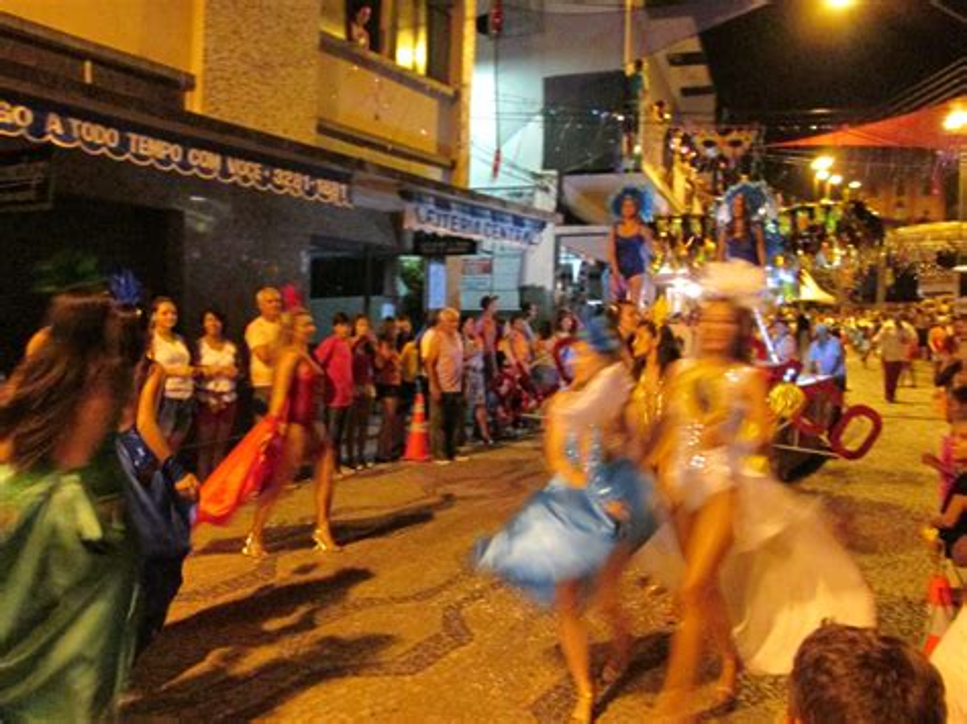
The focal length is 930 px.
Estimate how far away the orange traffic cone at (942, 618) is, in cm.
376.2
